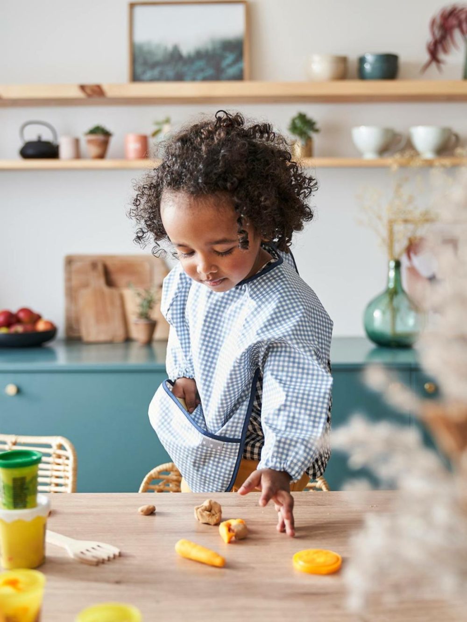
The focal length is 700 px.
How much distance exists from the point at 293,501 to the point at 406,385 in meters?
1.39

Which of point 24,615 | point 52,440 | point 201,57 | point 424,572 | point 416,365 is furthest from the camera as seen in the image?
point 201,57

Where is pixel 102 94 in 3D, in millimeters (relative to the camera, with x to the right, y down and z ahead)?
(-485, -801, 2611)

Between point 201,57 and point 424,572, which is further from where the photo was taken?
point 201,57

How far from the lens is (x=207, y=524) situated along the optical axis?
105 cm

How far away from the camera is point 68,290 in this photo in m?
2.87

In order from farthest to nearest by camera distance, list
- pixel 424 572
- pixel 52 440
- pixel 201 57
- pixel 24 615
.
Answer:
pixel 201 57
pixel 52 440
pixel 24 615
pixel 424 572

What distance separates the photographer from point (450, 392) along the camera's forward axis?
432mm

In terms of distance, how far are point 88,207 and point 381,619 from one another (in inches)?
92.8

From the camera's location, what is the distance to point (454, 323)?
426mm

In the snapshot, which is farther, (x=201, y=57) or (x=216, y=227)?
(x=201, y=57)

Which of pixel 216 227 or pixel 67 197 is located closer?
pixel 216 227

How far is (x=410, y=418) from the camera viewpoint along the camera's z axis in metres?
2.32

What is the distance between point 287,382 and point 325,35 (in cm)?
196

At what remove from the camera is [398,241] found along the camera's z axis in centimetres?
271

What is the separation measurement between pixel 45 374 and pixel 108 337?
50cm

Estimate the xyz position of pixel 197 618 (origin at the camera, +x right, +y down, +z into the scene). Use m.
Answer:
(-0.04, 0.34, 0.78)

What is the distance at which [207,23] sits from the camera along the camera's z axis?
2723mm

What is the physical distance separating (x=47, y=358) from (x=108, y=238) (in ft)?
2.11

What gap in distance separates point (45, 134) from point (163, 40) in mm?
605

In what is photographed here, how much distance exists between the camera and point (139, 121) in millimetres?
2828

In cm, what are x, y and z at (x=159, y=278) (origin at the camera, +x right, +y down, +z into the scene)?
(-30, -13, 283)

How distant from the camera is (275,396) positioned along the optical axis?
1.22 meters
